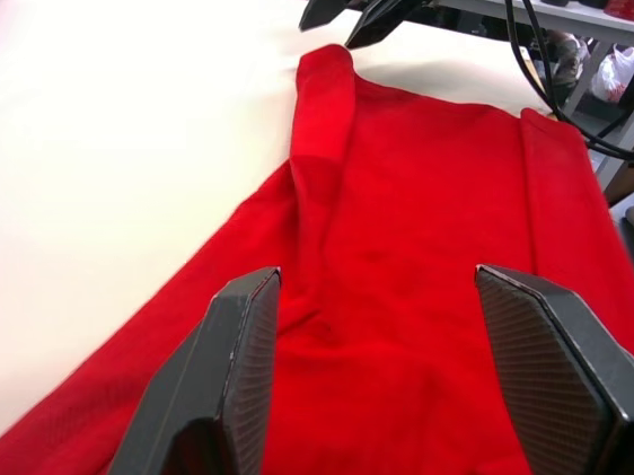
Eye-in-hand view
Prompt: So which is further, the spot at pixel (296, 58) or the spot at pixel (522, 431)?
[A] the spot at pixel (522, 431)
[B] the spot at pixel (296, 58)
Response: [B]

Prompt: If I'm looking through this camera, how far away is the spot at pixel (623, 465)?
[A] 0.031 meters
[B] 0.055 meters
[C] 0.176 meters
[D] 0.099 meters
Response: [B]

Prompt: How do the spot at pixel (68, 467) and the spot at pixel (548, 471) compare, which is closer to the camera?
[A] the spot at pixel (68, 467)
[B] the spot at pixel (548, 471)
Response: [B]

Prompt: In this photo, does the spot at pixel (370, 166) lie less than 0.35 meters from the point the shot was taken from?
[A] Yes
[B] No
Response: [A]

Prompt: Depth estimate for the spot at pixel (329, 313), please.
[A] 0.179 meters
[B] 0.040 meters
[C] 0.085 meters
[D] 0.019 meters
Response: [A]

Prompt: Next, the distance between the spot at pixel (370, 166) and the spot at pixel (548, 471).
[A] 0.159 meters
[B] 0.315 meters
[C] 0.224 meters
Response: [C]

